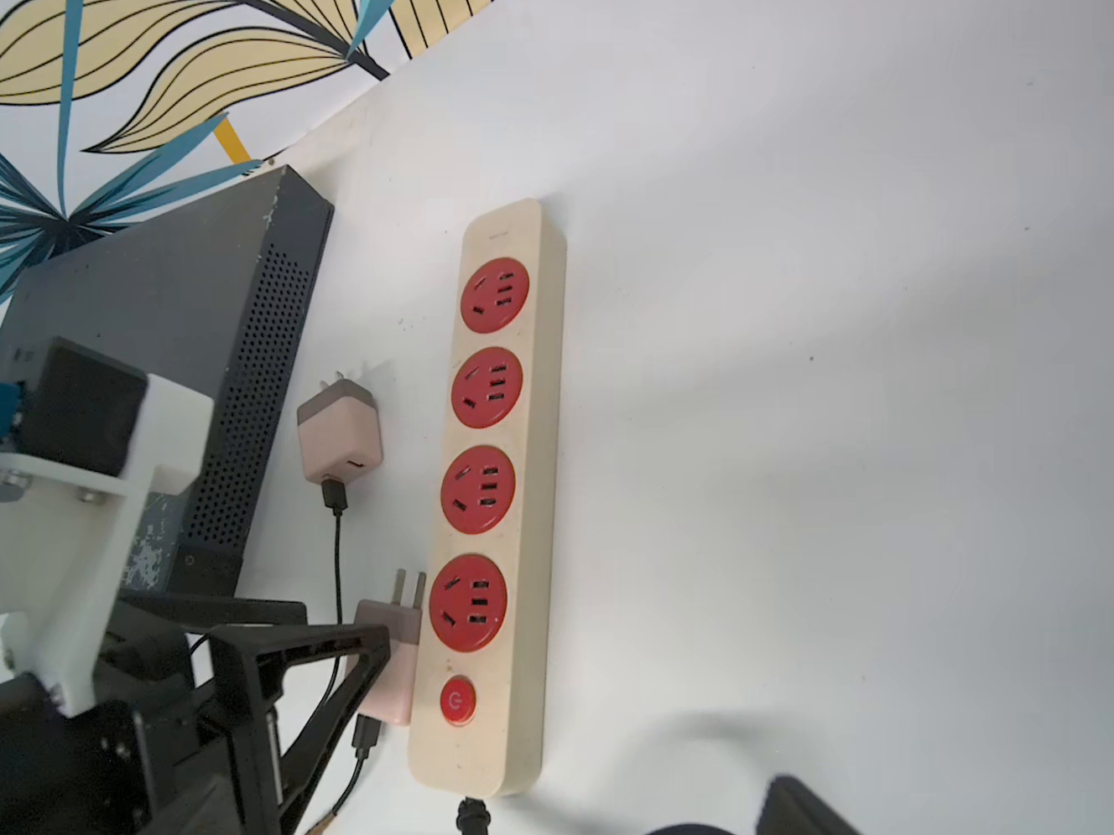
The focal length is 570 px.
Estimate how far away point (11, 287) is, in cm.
64.1
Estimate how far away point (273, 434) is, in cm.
37.6
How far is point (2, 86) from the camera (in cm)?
44.6
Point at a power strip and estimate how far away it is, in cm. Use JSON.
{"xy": [481, 650], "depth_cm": 22.2}
